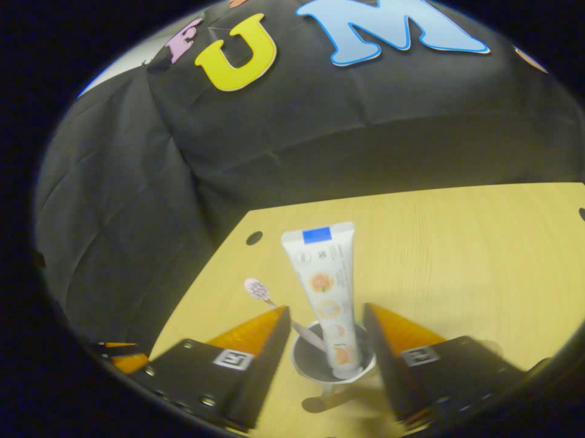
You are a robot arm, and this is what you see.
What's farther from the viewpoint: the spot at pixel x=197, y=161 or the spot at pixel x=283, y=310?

The spot at pixel x=197, y=161.

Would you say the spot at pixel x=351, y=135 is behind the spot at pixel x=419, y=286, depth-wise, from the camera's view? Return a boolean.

True

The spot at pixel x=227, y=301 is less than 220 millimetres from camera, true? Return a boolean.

False

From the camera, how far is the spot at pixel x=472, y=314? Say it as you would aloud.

One hundred thirty-four millimetres.

